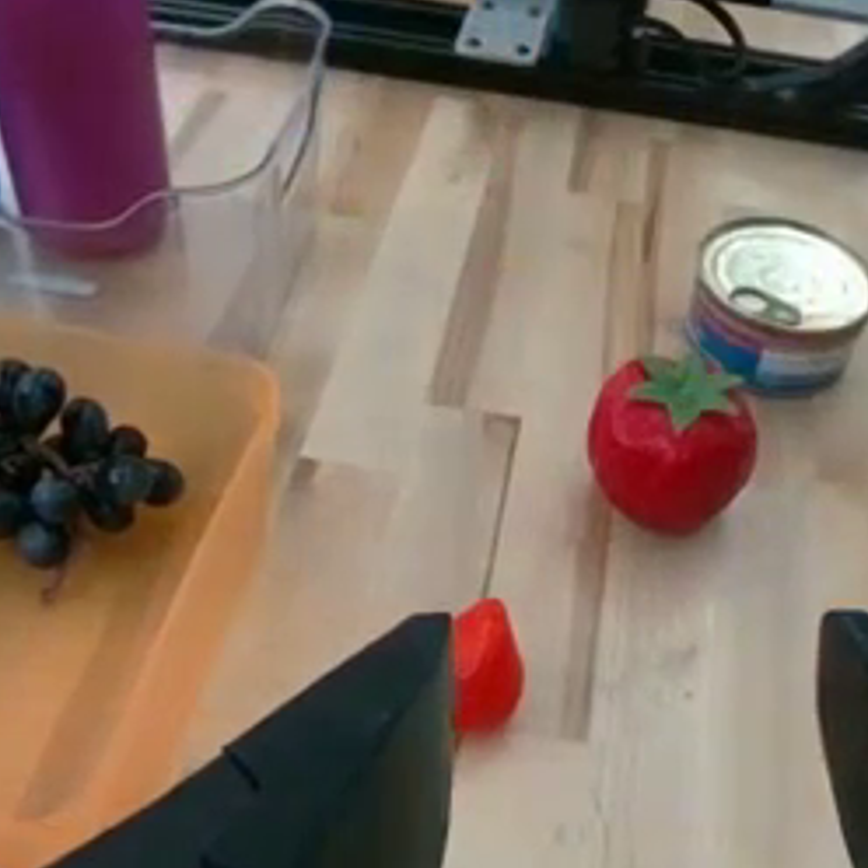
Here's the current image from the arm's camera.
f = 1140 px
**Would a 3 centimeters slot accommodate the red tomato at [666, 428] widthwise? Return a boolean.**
False

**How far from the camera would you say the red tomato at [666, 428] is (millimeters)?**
423 millimeters

